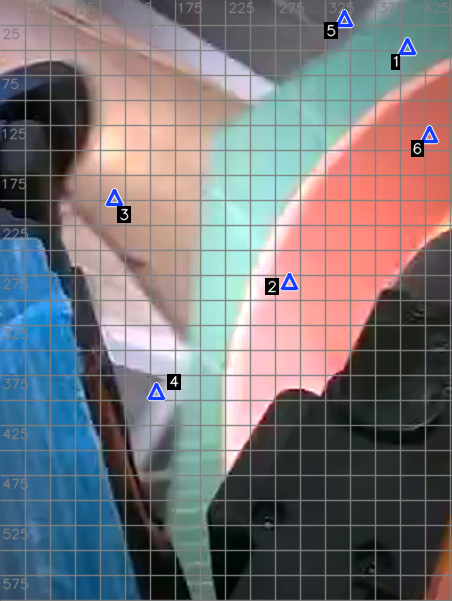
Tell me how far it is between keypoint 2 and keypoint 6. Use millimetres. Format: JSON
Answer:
{"result_mm": 77}
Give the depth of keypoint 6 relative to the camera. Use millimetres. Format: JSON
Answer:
{"result_mm": 276}
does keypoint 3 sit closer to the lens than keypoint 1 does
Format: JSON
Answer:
{"result": false}
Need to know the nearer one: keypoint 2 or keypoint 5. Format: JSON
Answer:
{"result": "keypoint 2"}
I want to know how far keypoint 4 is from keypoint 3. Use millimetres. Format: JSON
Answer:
{"result_mm": 870}
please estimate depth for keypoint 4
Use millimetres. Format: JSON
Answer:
{"result_mm": 1570}
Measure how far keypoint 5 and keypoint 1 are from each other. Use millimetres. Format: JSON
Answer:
{"result_mm": 1138}
